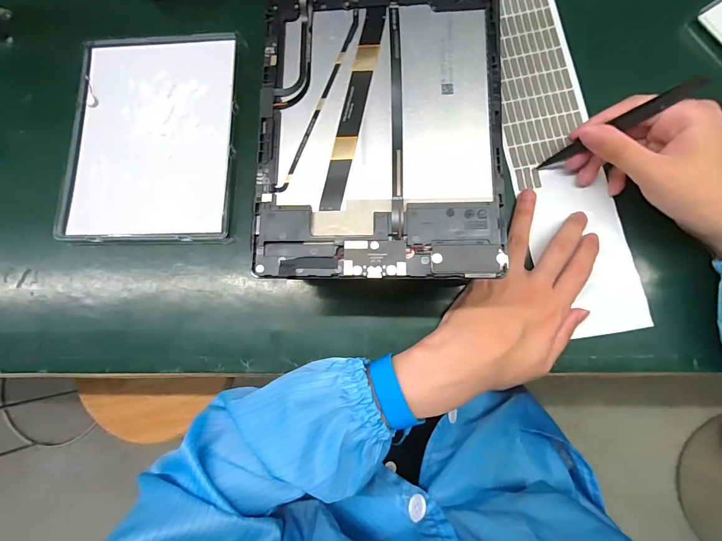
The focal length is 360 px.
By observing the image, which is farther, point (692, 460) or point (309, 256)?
point (692, 460)

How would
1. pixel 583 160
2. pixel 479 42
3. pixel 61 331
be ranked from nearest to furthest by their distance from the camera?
pixel 479 42 < pixel 583 160 < pixel 61 331

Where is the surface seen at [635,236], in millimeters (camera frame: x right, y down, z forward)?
(229, -28, 299)

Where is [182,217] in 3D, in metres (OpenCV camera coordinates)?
(-0.176, -0.052, 0.353)

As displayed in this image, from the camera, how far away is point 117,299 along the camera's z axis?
13.06 inches

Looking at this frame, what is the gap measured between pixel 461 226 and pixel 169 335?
26.9 centimetres

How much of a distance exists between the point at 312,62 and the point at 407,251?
0.14 m

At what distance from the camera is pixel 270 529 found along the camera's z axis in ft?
0.90

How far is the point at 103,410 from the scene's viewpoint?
637 millimetres

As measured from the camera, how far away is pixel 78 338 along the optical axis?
1.088 ft

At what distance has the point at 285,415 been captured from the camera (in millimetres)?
254

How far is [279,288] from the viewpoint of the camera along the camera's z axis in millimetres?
322

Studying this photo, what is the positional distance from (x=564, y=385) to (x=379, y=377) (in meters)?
0.96

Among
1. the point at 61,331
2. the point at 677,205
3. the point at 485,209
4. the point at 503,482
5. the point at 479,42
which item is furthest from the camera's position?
the point at 503,482

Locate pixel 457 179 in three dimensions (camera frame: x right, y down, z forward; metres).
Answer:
(0.058, -0.055, 0.216)

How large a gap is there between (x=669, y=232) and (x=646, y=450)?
0.98m

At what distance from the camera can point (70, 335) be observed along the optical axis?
0.33 m

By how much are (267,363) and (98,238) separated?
0.647 ft

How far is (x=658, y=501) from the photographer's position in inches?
36.80

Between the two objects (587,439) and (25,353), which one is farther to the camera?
(587,439)

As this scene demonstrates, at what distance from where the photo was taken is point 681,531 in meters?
0.91

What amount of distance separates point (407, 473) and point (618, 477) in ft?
3.14

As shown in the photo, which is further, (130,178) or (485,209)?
(130,178)
